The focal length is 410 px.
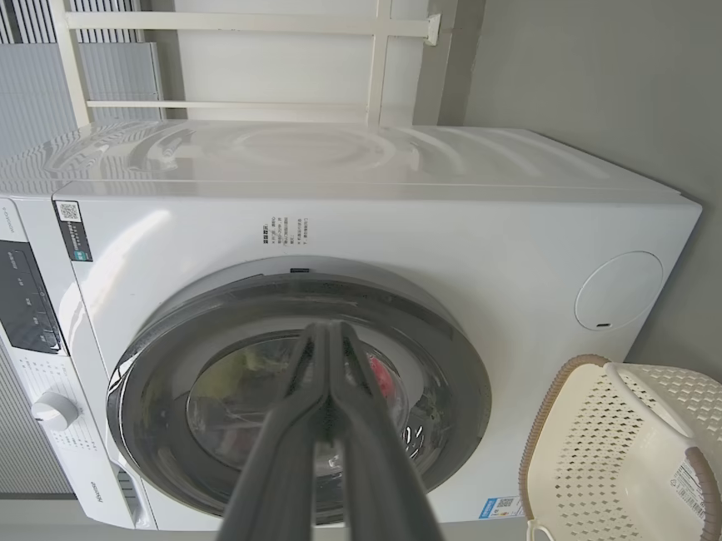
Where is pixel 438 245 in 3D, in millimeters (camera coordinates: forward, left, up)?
(402, -74, 24)

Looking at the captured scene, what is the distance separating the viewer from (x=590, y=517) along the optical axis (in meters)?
0.531

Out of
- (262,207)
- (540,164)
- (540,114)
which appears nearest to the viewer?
(262,207)

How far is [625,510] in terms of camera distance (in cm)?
53.4

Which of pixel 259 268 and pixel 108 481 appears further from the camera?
pixel 108 481

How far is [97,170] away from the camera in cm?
39.1

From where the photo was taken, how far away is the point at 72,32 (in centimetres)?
76.5

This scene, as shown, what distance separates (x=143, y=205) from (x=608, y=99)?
0.581 metres

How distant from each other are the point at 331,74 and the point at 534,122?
1.554ft

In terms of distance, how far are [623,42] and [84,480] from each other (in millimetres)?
930

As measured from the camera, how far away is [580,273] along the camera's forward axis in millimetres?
441

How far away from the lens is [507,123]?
759 millimetres

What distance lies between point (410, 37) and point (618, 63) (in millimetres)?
487

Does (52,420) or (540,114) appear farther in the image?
(540,114)

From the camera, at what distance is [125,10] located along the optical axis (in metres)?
0.795

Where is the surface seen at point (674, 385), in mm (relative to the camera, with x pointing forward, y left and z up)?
(404, -294, -108)

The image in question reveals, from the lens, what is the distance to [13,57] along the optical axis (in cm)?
78.2

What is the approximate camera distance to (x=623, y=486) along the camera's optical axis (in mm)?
549

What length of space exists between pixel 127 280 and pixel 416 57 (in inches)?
32.64

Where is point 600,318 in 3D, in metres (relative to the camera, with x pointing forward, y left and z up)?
(0.480, -0.267, -0.054)

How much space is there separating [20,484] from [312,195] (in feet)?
6.128

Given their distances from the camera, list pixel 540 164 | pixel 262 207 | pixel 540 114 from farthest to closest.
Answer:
pixel 540 114 > pixel 540 164 > pixel 262 207

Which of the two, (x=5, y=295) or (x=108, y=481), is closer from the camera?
(x=5, y=295)
